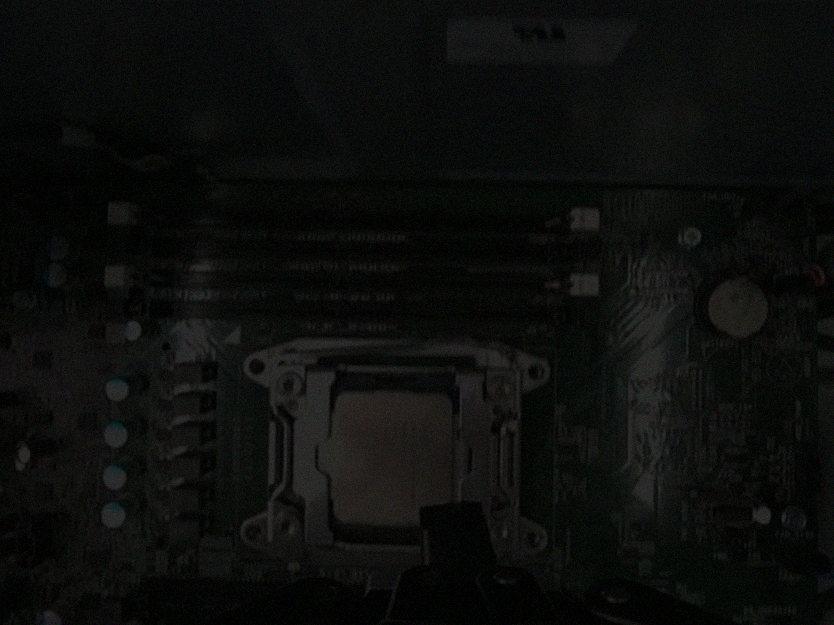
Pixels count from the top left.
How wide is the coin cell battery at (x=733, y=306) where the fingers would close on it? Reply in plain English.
The breadth of the coin cell battery at (x=733, y=306) is about 2.3 centimetres.

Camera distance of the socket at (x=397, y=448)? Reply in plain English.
The camera sees the socket at (x=397, y=448) at a depth of 20.4 centimetres.

